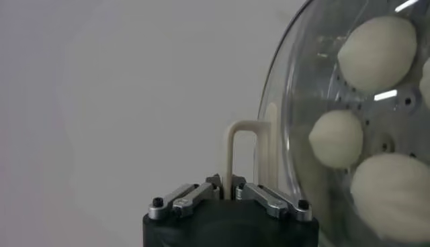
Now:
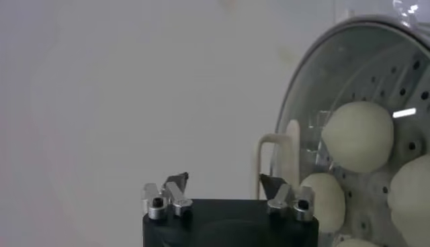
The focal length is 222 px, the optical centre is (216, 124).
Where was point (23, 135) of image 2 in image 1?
[19, 105]
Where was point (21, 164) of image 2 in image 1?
[18, 134]
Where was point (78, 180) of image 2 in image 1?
[79, 149]
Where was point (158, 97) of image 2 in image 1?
[158, 62]
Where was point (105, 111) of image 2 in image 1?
[103, 78]
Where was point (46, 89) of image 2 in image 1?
[40, 57]
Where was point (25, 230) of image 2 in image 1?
[28, 201]
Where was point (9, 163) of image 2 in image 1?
[5, 134]
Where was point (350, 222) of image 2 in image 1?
[369, 149]
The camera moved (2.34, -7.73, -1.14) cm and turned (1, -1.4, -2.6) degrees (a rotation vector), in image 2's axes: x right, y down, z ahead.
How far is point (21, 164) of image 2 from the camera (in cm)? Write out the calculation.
Match in image 1: (18, 134)
Lens distortion: small
Without the rotation = (18, 134) rotated by (-1, 1.4, 2.6) degrees = (27, 129)
Parallax in y = 129 - 164 = -35 px
Pixels from centre = 129 - 124 = 5 px
Depth = (focal length * move down - pixels from centre * move ahead) / parallax = (222 * (-7.73) - 5 * (-1.14)) / (-35) = (-1716.06 - (-5.7)) / (-35) = -1710.36 / (-35) = 48.9 cm
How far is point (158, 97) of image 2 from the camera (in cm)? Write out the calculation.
Match in image 1: (158, 62)
Lens distortion: small
Without the rotation = (158, 62) rotated by (-1, 1.4, 2.6) degrees = (167, 64)
Parallax in y = 64 - 97 = -33 px
Pixels from centre = 64 - 124 = -60 px
Depth = (focal length * move down - pixels from centre * move ahead) / parallax = (222 * (-7.73) - (-60) * (-1.14)) / (-33) = (-1716.06 - 68.4) / (-33) = -1784.46 / (-33) = 54.1 cm
